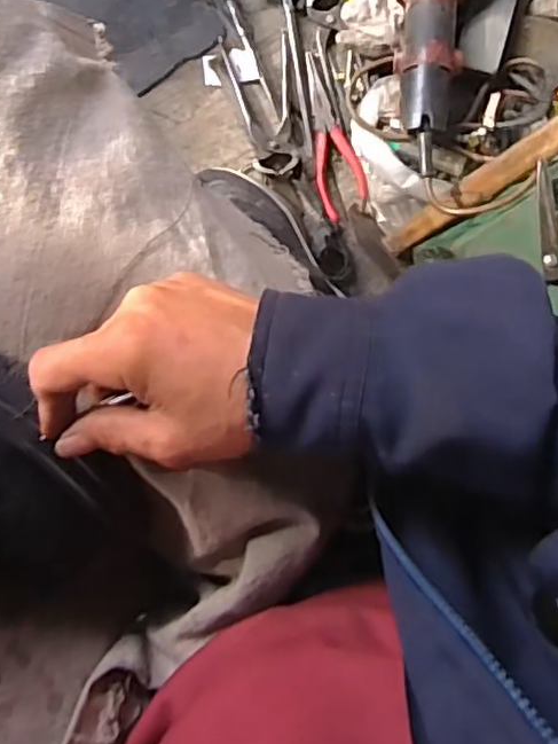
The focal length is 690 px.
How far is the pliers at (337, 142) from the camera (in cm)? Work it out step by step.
Edge pixels: (315, 57), (361, 209)
Actual span parallel to the image plane ≈ 17.8 cm
Apparent span = √((361 - 315)² + (209 - 57)²) = 159 px
Distance from the camera = focal length · actual span / apparent span = 690 · 17.8 / 159 = 77.2 cm
